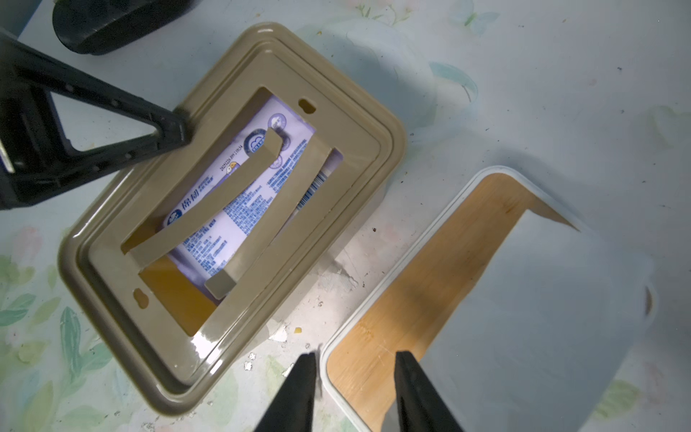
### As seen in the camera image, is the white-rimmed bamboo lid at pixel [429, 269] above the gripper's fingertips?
Yes

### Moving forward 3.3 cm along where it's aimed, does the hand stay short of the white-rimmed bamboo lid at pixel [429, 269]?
Yes

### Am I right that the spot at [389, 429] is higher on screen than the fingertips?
No

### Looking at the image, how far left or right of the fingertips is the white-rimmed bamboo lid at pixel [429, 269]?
Right 5.2 cm

